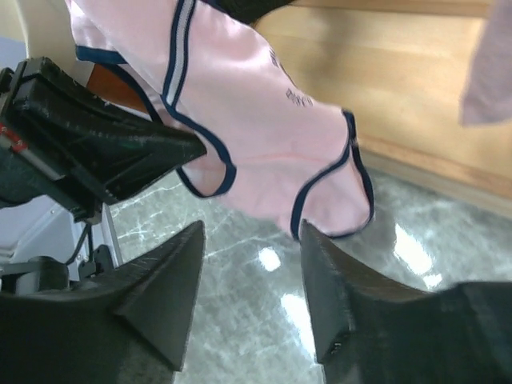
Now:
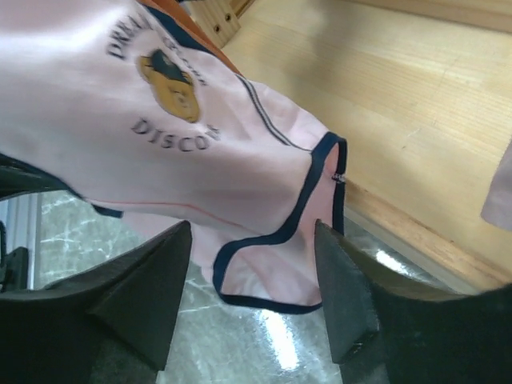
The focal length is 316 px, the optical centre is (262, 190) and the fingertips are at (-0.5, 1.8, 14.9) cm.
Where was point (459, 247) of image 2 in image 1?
[452, 162]
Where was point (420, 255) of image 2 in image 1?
[425, 174]
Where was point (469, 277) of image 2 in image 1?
[461, 178]
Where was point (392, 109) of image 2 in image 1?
[388, 84]
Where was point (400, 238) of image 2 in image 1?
[409, 165]
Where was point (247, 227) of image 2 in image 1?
[323, 160]
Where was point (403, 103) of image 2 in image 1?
[396, 78]
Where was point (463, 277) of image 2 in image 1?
[457, 179]
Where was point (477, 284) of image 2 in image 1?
[468, 183]
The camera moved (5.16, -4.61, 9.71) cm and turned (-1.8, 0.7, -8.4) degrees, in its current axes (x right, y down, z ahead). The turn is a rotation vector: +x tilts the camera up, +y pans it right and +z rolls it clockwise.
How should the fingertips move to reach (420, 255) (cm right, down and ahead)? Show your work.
In image 1: (425, 174)
Lens distortion: small
Without the rotation = (425, 174) rotated by (1.8, -0.7, 8.4) degrees = (422, 188)
Disparity in y = 188 − 255 = -67 px
Pixels from centre = 188 − 190 = -2 px
Depth = (focal length × move down − pixels from centre × move ahead) ÷ disparity = (316 × (-4.61) − (-2) × 9.71) ÷ (-67) = (-1456.76 − (-19.42)) ÷ (-67) = -1437.34 ÷ (-67) = 21.5 cm
Right of the camera ≈ 10.9 cm
Down from the camera ≈ 4.5 cm
Offset = (right, down, depth) − fingertips = (10.9, 4.5, 21.5) − (-0.5, 1.8, 14.9) = (11.4, 2.7, 6.6) cm
Between the fingers? no
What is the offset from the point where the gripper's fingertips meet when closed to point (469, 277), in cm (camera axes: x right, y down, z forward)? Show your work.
In image 1: (461, 178)
Lens distortion: small
Without the rotation = (461, 178) rotated by (1.8, -0.7, 8.4) degrees = (456, 197)
Disparity in y = 197 − 277 = -80 px
Pixels from centre = 197 − 190 = 7 px
Depth = (focal length × move down − pixels from centre × move ahead) ÷ disparity = (316 × (-4.61) − 7 × 9.71) ÷ (-80) = (-1456.76 − 67.97) ÷ (-80) = -1524.73 ÷ (-80) = 19.1 cm
Right of the camera ≈ 12.7 cm
Down from the camera ≈ 5.3 cm
Offset = (right, down, depth) − fingertips = (12.7, 5.3, 19.1) − (-0.5, 1.8, 14.9) = (13.2, 3.5, 4.2) cm
Between the fingers? no
